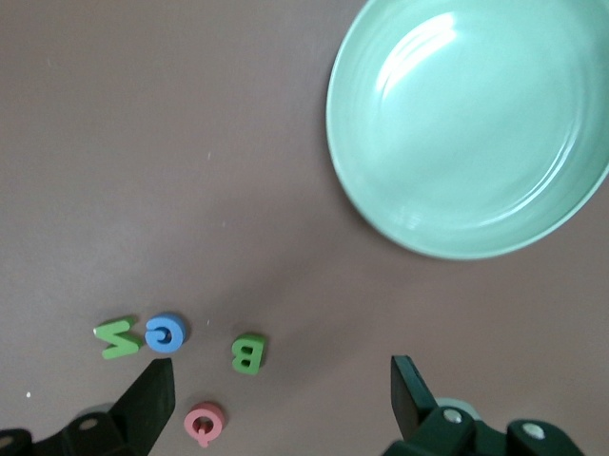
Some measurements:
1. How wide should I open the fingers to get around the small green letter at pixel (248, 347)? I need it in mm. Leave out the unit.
25
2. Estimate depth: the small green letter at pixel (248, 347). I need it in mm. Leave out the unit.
307
